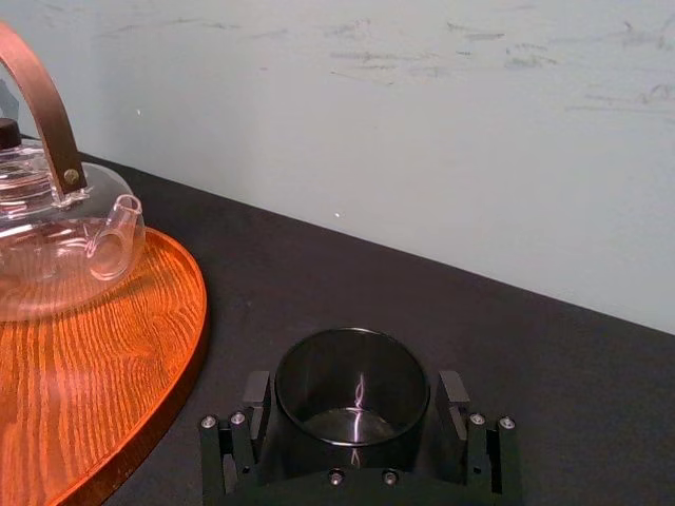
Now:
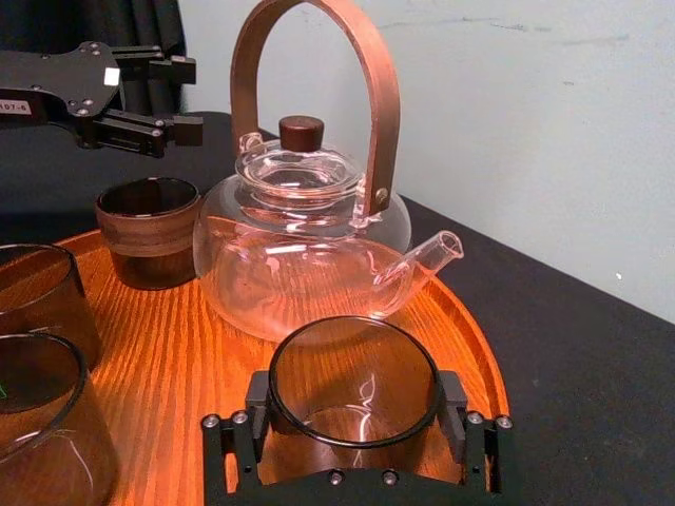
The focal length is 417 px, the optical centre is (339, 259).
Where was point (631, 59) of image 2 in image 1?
[293, 47]
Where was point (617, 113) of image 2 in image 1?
[298, 89]
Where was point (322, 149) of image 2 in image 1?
[23, 144]
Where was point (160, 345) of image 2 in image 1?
out of view
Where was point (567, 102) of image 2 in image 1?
[267, 84]
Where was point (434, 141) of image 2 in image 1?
[189, 129]
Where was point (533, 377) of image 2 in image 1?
[249, 300]
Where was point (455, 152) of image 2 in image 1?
[207, 136]
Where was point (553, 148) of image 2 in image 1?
[269, 122]
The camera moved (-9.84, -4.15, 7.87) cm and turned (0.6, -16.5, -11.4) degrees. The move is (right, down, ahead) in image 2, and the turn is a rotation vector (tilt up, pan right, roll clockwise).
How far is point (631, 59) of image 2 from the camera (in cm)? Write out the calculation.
Match in image 1: (293, 47)
Lens distortion: small
With the camera's turn undone = (293, 47) rotated by (-0.6, 16.5, 11.4) degrees = (457, 54)
Shift in x = 457 - 631 = -174 px
Pixels from centre = 457 - 339 = 118 px
Depth = (focal length * move right - pixels from centre * move ahead) / shift = (417 * (-9.84) - 118 * 7.87) / (-174) = (-4103.28 - 928.66) / (-174) = -5031.94 / (-174) = 28.9 cm
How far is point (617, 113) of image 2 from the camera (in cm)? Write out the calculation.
Match in image 1: (298, 89)
Lens distortion: small
With the camera's turn undone = (298, 89) rotated by (-0.6, 16.5, 11.4) degrees = (453, 97)
Shift in x = 453 - 617 = -164 px
Pixels from centre = 453 - 339 = 114 px
Depth = (focal length * move right - pixels from centre * move ahead) / shift = (417 * (-9.84) - 114 * 7.87) / (-164) = (-4103.28 - 897.18) / (-164) = -5000.46 / (-164) = 30.5 cm
